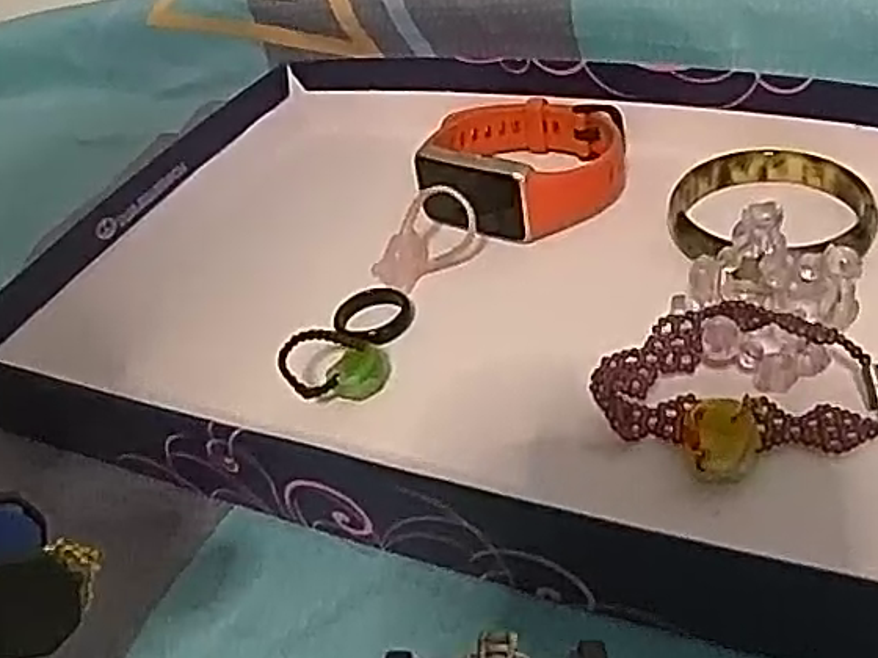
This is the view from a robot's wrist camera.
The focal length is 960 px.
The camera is 15.9 centimeters above the bed.
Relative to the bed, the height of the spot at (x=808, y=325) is 1.5 centimeters.
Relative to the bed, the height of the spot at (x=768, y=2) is 3.1 centimeters.
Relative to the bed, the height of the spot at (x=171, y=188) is 1.8 centimeters.
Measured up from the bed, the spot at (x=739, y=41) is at 1.5 centimeters.
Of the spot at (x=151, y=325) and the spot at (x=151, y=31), the spot at (x=151, y=31) is higher.
